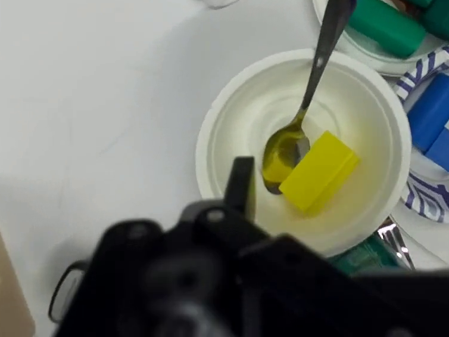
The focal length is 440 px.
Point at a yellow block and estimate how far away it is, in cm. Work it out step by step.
Location: (319, 175)
Edge pixels: (294, 205), (344, 144)
Size in the image = sqrt((344 - 294)^2 + (205 - 144)^2) = 79 px
Physical size ≈ 5.9 cm
Distance = focal length * physical size / size in the image = 440 * 5.9 / 79 = 32.9 cm
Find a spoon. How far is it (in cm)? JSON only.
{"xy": [287, 145], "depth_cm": 33.5}
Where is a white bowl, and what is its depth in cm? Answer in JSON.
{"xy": [356, 109], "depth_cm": 33.5}
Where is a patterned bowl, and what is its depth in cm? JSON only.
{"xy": [446, 195], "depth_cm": 37.7}
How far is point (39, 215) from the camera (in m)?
0.335
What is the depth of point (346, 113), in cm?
34.3
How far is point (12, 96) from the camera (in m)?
0.316
